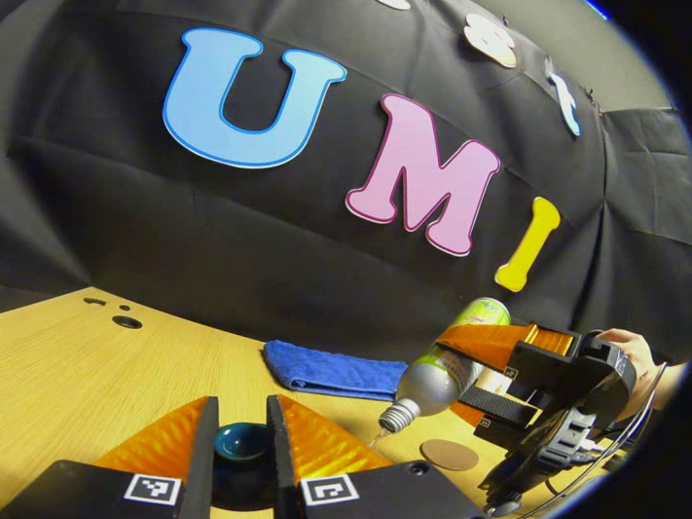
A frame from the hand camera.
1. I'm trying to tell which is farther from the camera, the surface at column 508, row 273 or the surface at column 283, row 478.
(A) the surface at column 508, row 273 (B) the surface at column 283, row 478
(A)
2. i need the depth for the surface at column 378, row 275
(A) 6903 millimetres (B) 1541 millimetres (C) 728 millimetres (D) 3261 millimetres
(C)
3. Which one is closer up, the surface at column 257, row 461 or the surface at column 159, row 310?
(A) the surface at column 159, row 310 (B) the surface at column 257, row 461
(B)
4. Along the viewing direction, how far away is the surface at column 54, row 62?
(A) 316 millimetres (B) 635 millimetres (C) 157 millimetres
(A)
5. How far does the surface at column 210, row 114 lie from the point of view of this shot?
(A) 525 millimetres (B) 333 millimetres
(A)
